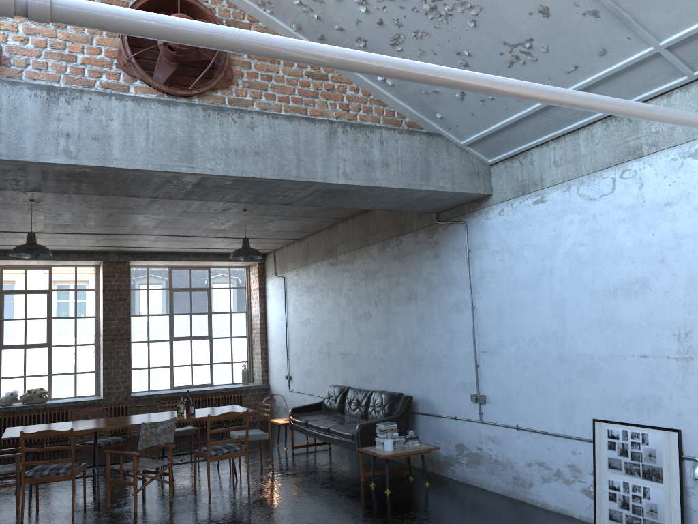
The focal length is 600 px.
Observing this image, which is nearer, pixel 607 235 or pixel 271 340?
pixel 607 235

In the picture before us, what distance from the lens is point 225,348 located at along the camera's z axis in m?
14.6

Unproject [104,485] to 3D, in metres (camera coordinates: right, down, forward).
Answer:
(-3.37, 3.07, 8.33)

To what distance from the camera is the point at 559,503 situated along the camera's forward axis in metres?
6.11

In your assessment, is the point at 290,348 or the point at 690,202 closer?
the point at 690,202

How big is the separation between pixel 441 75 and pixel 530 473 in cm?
502

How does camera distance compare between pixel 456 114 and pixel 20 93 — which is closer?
pixel 20 93

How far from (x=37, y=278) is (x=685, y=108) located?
12.5 meters

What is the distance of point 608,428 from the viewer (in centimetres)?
556

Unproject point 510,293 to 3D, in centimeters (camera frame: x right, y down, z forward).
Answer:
(181, 35, 678)

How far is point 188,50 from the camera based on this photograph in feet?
18.0

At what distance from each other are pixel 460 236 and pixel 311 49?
17.4 ft

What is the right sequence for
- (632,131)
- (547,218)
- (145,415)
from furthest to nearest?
(145,415), (547,218), (632,131)

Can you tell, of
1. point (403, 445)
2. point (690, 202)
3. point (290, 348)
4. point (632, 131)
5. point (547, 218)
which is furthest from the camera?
point (290, 348)

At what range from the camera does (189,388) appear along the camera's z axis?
1404 cm

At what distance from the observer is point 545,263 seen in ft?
20.7

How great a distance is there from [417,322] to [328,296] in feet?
9.91

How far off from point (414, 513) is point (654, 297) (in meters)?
3.23

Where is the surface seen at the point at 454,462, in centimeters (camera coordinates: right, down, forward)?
(134, 254, 767)

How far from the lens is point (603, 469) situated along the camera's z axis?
555 cm

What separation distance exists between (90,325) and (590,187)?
1122 centimetres

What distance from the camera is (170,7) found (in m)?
5.88

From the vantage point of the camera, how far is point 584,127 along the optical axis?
586cm
